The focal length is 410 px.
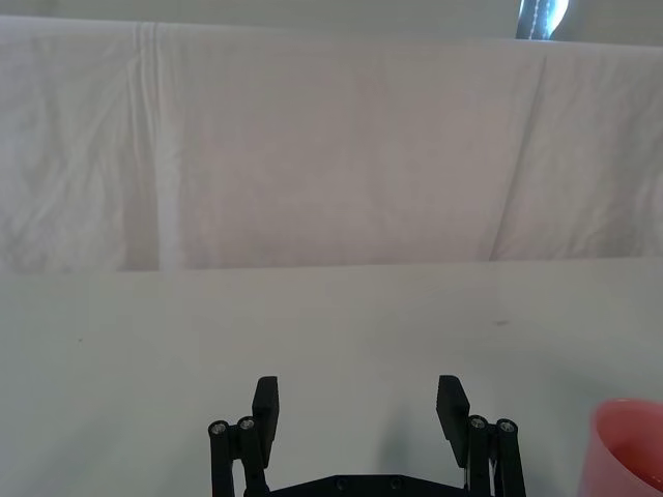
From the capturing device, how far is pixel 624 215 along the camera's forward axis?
2.153 ft

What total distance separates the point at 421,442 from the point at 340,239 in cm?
34.7

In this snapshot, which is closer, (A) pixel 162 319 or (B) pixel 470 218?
(A) pixel 162 319

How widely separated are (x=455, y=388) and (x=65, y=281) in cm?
52.8

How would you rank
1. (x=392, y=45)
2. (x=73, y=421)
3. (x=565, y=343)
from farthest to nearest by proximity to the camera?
(x=392, y=45) → (x=565, y=343) → (x=73, y=421)

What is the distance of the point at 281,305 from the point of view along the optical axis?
0.480 meters

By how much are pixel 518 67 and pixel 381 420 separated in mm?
469

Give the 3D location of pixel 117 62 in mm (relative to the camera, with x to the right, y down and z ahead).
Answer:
(-256, -219, 478)

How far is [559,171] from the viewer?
1.992 ft

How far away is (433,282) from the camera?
541mm

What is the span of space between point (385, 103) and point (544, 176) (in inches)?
10.60

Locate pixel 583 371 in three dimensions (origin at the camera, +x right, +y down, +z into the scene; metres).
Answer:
(0.237, 0.117, 0.389)

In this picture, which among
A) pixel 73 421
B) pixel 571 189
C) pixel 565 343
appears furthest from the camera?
pixel 571 189

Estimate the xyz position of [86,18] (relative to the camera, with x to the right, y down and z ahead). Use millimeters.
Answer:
(-338, -314, 554)

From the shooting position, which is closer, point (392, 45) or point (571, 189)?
point (392, 45)

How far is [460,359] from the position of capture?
0.401m

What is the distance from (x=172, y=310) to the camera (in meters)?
0.467

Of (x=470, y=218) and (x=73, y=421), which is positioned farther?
(x=470, y=218)

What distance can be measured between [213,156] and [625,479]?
1.679 feet

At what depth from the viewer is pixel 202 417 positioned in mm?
330

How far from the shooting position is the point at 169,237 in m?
0.585

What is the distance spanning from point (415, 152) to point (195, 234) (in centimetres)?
33.2

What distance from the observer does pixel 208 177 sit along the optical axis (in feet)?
1.810
